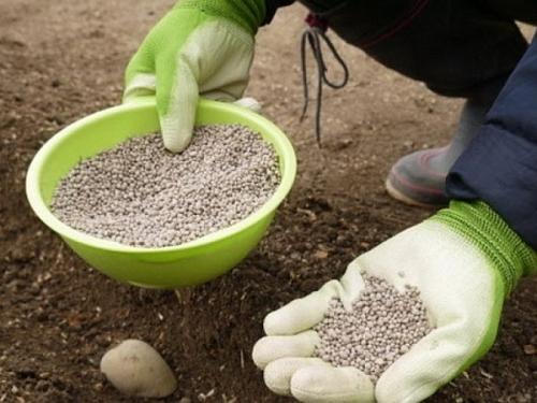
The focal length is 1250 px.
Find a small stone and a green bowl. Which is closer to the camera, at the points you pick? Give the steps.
Small stone: at (138, 370), depth ≈ 105.4 cm
Green bowl: at (153, 259), depth ≈ 94.4 cm
Comparison: 94.4 < 105.4
Answer: green bowl
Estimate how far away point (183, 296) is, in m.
1.122
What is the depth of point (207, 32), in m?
1.102
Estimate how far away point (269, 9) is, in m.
1.176
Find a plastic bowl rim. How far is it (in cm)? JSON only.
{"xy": [180, 247], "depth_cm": 93.7}
